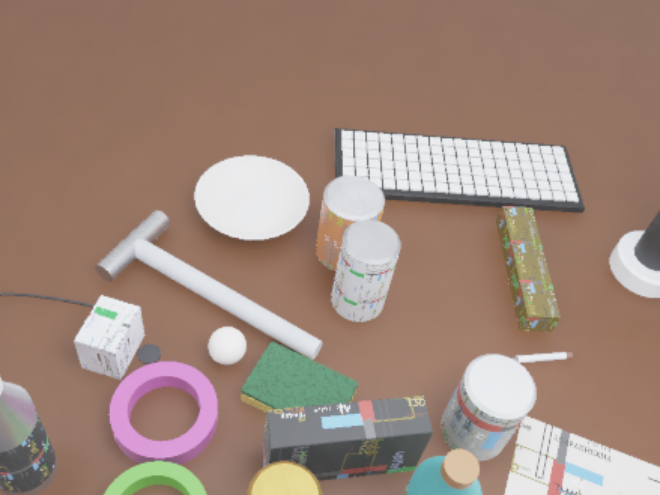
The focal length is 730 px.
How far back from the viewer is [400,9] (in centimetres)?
133.7

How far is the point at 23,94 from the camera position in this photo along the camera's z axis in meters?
1.084

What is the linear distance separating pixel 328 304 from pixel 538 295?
26.2 centimetres

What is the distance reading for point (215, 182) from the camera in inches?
39.08

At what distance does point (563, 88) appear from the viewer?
124.3cm

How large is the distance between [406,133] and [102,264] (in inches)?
19.83

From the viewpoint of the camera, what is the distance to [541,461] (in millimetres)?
804

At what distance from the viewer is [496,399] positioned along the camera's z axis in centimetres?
72.1

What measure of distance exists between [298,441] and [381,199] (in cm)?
32.1

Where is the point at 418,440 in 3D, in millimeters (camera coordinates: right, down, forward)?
(87, 190, 716)

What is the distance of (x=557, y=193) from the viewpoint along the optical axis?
1.054 meters

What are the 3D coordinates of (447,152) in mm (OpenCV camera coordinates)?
(173, -140, 1082)

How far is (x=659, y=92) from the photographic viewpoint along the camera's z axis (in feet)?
4.153
